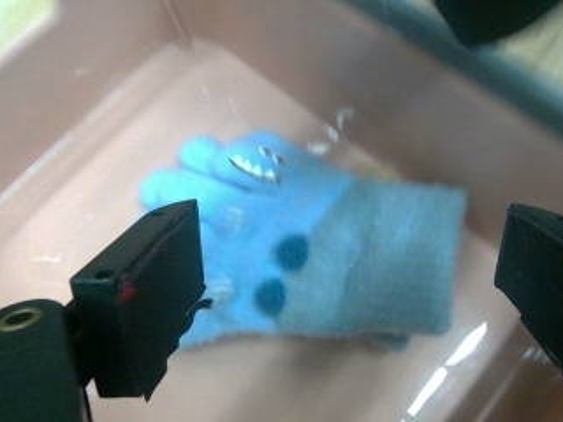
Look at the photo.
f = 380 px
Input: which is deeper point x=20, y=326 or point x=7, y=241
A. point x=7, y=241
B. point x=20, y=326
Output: A. point x=7, y=241
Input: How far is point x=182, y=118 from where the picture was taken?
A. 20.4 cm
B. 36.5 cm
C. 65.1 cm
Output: A. 20.4 cm
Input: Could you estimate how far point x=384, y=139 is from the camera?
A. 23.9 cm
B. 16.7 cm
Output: B. 16.7 cm
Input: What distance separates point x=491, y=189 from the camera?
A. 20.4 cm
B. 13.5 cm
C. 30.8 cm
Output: B. 13.5 cm
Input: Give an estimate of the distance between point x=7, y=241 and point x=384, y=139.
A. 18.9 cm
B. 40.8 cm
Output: A. 18.9 cm
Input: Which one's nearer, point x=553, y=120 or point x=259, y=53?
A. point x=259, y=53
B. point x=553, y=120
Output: B. point x=553, y=120
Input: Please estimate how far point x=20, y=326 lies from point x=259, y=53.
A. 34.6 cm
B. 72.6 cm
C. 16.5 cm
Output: C. 16.5 cm
